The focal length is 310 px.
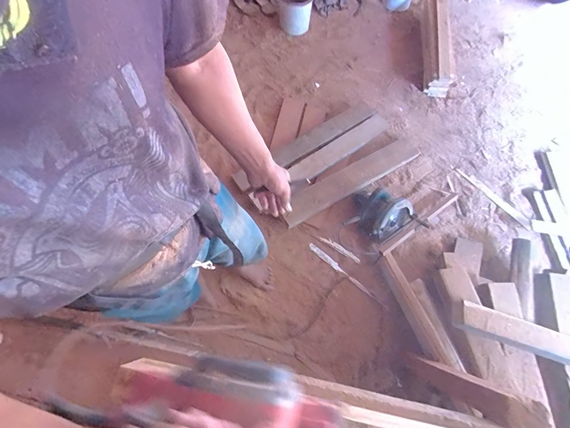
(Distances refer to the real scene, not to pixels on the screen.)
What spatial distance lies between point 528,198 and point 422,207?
40.9cm

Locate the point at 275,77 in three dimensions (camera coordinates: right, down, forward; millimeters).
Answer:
(-49, -688, 1540)

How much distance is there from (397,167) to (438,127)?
31.1 cm

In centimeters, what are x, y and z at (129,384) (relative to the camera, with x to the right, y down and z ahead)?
(-20.3, 22.3, 39.9)

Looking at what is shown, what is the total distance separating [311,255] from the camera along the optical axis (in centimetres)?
130.9

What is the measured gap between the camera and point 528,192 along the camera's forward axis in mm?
1263

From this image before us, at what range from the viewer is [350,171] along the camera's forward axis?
1331 mm

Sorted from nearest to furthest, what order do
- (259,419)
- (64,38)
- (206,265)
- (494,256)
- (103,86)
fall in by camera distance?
1. (64,38)
2. (103,86)
3. (259,419)
4. (206,265)
5. (494,256)

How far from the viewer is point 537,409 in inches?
19.01

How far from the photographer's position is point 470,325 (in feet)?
3.015

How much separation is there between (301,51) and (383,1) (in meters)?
0.506

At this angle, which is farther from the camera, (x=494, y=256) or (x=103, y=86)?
(x=494, y=256)

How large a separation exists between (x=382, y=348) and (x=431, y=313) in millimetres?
217

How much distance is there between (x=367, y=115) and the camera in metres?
1.412

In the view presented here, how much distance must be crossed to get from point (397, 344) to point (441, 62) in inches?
47.18

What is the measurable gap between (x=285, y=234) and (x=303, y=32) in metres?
1.059

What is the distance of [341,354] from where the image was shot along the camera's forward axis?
44.86 inches

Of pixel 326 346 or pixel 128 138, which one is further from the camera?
pixel 326 346

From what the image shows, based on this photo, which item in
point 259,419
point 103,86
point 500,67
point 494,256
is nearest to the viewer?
point 103,86

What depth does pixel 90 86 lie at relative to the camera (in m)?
0.189

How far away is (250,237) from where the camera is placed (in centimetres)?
78.4

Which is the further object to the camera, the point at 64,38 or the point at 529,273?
the point at 529,273

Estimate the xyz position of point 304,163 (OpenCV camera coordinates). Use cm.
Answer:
(8.6, -22.5, 136.4)
